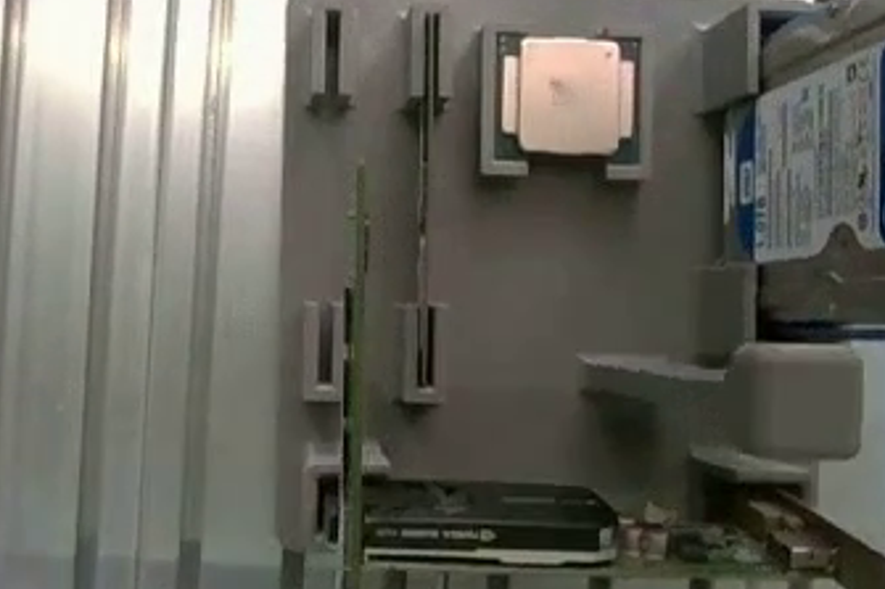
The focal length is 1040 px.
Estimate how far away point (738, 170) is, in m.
0.380
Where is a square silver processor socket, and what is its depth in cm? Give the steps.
Location: (569, 104)
Opposite edges: (503, 96), (632, 96)
Size in the image = 632 − 503 = 129 px
Real size ≈ 4.9 cm
Depth = focal length × real size ÷ size in the image = 1040 × 4.9 ÷ 129 = 39.5 cm
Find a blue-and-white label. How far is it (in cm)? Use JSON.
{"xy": [820, 151], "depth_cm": 32.6}
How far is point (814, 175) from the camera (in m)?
0.329
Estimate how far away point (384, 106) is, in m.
0.396
